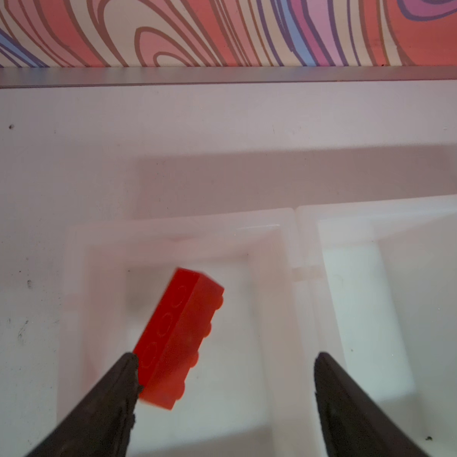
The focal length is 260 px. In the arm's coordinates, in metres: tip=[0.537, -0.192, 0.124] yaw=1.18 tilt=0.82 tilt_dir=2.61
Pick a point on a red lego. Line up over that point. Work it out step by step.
Red lego: at (179, 326)
Where the gripper would land: (202, 347)
Offset right in the image: about -0.018 m
Offset up in the image: about 0.015 m
Image right, in the arm's axes = (cos(yaw), sin(yaw)) = (cos(1.18), sin(1.18)) = (0.381, 0.925)
Image up, in the arm's axes = (-sin(yaw), cos(yaw)) = (-0.925, 0.381)
Move = offset right * image right + offset up * image up = -0.018 * (0.381, 0.925) + 0.015 * (-0.925, 0.381) = (-0.021, -0.011) m
Goal = tip + move = (0.537, -0.192) + (-0.021, -0.011) = (0.516, -0.203) m
Length of the move = sqrt((-0.021)^2 + (-0.011)^2) = 0.024 m
Lined up already (within 0.02 m)? 0.024 >= 0.02, so no
